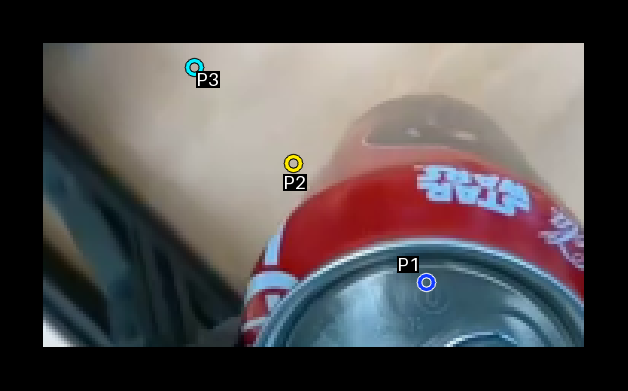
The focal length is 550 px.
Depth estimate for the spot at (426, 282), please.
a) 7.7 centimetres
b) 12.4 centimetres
a)

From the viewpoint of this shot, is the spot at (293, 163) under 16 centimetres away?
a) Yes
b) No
b)

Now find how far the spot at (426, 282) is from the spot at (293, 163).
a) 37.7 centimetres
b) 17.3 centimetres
b)

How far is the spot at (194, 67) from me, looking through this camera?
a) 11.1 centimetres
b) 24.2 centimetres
b)

